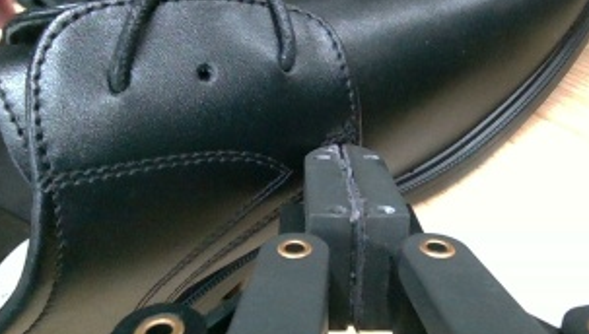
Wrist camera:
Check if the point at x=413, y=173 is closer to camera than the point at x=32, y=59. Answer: No.
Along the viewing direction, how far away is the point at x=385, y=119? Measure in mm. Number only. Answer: 111
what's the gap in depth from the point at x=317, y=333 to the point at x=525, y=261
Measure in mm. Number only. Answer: 80
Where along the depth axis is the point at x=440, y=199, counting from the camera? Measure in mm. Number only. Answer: 151
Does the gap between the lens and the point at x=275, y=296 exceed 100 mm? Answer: No.
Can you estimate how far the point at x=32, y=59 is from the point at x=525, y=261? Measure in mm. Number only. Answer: 144
